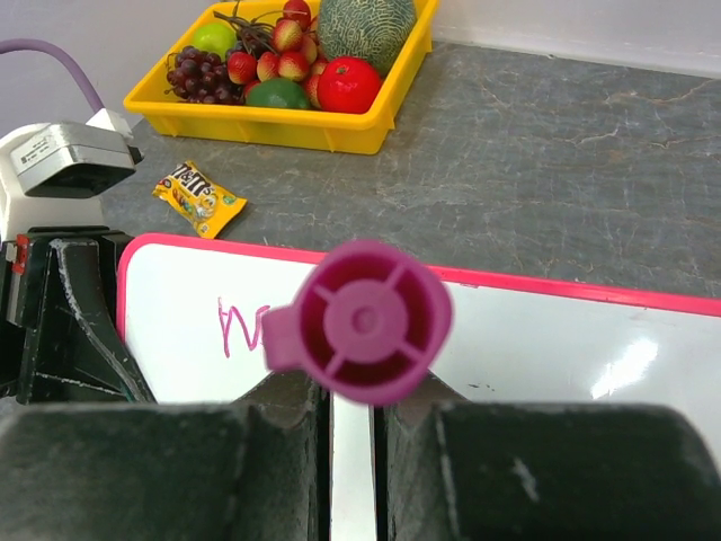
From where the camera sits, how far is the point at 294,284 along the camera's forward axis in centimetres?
20.8

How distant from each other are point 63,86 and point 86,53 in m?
0.059

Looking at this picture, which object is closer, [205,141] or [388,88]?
[388,88]

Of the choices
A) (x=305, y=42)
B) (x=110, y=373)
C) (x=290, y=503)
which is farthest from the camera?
(x=305, y=42)

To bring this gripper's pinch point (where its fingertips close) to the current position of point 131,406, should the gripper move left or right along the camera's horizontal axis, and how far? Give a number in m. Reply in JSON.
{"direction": "left", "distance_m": 0.016}

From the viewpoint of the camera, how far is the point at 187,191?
1.684 feet

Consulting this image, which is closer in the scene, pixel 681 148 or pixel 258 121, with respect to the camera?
pixel 681 148

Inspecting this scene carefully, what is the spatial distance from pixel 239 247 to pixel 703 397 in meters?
0.199

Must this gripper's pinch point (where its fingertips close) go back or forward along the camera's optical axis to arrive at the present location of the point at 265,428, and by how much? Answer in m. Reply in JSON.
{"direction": "back", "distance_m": 0.108}

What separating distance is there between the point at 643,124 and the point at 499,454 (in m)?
0.515

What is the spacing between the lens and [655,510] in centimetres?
3.0

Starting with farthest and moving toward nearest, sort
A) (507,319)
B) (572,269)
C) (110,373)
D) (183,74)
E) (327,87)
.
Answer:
(183,74) → (327,87) → (572,269) → (110,373) → (507,319)

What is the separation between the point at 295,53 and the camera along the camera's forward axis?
1.756ft

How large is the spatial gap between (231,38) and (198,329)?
21.99 inches

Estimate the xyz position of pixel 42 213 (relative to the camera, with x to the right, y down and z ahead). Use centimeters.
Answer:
(-16.4, -3.0, 22.5)

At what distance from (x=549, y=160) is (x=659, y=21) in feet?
0.681

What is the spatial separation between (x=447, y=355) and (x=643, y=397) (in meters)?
0.074

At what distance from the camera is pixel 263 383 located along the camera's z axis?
90 mm

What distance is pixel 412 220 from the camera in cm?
44.0

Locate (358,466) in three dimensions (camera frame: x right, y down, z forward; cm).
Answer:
(0.0, 9.2, 20.6)

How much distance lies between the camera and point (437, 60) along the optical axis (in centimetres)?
57.3

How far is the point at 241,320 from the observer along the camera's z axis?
0.715 ft

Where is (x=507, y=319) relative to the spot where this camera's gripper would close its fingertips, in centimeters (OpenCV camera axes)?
(6.3, 0.2, 3.0)

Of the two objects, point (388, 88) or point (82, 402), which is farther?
point (388, 88)

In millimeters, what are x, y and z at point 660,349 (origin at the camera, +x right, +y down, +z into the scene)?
(111, 29, 159)

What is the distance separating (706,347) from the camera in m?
0.154

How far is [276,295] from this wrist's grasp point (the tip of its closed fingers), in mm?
72
